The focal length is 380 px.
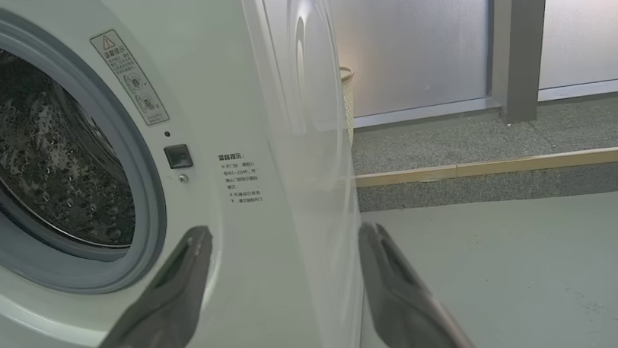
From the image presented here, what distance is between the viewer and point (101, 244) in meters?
0.50

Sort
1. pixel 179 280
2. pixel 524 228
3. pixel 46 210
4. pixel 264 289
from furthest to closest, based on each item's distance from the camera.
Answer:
1. pixel 524 228
2. pixel 46 210
3. pixel 264 289
4. pixel 179 280

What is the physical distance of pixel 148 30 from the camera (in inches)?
10.33

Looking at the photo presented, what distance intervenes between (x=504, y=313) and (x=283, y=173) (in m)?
0.59

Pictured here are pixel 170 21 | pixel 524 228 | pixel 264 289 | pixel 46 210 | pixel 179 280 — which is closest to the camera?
pixel 179 280

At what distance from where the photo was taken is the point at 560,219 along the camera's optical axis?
0.88 meters

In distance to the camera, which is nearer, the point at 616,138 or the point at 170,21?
the point at 170,21

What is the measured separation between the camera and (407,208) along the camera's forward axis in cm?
103.2

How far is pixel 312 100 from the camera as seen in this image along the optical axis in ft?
1.30

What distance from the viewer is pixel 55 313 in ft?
1.58

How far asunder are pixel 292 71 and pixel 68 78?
19.2 centimetres

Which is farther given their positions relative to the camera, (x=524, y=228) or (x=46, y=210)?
(x=524, y=228)

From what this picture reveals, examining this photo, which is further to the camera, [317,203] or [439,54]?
[439,54]

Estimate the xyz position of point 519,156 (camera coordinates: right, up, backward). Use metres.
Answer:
(0.507, 0.042, -0.938)

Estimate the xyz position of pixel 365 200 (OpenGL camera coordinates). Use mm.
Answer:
(151, -72, -1031)

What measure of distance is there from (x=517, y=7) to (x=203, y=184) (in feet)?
3.25

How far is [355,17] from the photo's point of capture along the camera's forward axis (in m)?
1.15

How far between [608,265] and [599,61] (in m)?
0.65

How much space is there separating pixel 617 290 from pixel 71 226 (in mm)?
917

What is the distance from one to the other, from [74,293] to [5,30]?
31.8 centimetres

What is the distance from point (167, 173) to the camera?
33.9cm

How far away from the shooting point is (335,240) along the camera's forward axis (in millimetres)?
463

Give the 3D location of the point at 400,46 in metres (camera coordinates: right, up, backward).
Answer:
(0.277, 0.390, -1.172)
